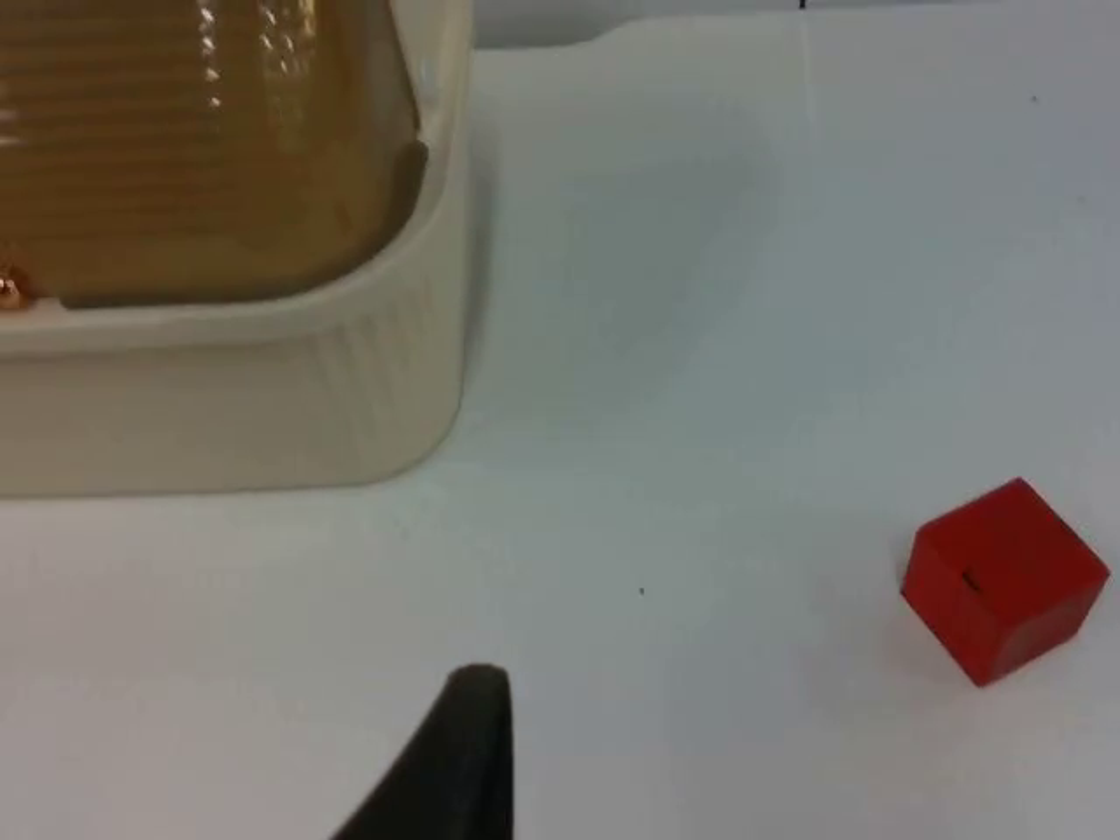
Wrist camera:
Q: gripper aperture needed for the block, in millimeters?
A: 65 mm
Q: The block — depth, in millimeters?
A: Somewhere near 393 mm.
